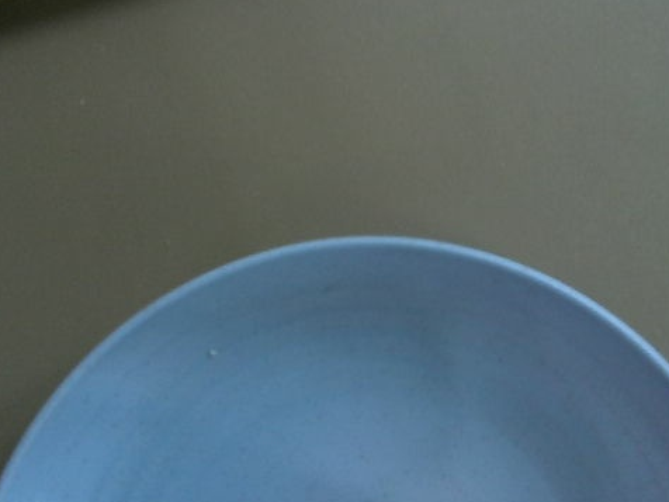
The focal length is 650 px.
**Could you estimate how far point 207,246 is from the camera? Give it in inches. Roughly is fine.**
8 inches.

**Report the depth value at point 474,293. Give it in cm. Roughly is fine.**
20 centimetres.

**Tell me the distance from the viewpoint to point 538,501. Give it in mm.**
203 millimetres.

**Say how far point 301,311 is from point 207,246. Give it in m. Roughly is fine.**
0.04 metres.

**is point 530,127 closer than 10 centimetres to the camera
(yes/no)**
No.

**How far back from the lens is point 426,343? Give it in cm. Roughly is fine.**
20 centimetres.

